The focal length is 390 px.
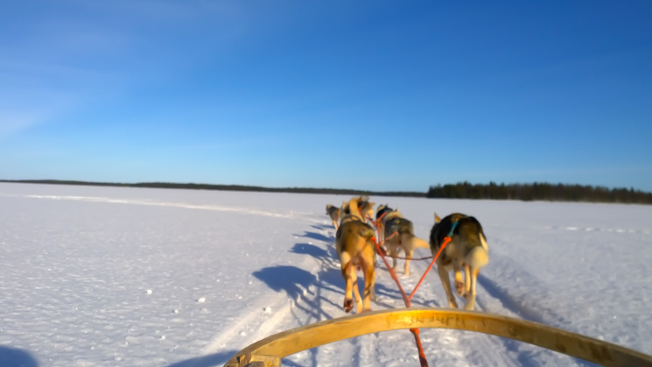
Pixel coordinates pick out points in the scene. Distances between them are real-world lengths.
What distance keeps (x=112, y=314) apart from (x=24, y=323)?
77 centimetres

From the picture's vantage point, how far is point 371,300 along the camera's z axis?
5600 mm

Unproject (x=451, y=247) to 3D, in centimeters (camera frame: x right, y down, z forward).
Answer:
(166, 87, 524)

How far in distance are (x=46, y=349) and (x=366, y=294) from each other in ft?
11.0

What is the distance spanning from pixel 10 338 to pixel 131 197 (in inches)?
1307

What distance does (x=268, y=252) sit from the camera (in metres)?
8.79

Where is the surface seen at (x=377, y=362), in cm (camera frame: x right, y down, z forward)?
(45, 158, 336)

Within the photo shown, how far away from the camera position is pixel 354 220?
19.1ft

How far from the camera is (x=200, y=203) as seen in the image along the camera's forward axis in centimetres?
2747

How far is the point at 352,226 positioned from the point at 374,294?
1235 mm

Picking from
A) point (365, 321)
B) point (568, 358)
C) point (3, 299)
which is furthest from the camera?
point (3, 299)

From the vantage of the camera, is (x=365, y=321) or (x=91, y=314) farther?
(x=91, y=314)

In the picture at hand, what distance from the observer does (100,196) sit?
3229 centimetres

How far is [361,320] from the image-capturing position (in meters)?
1.96

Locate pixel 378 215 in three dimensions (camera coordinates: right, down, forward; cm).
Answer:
(157, 103, 1187)

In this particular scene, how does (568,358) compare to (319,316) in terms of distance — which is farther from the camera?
(319,316)

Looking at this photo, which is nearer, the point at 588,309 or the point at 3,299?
the point at 3,299

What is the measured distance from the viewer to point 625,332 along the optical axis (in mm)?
4086

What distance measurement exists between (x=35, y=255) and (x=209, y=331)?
16.4ft

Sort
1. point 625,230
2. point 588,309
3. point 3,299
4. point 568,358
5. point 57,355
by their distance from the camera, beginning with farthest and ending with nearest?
point 625,230
point 588,309
point 3,299
point 568,358
point 57,355

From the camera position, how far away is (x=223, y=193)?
190 feet

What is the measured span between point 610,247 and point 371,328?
10.7 meters

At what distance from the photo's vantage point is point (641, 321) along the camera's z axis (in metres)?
4.35
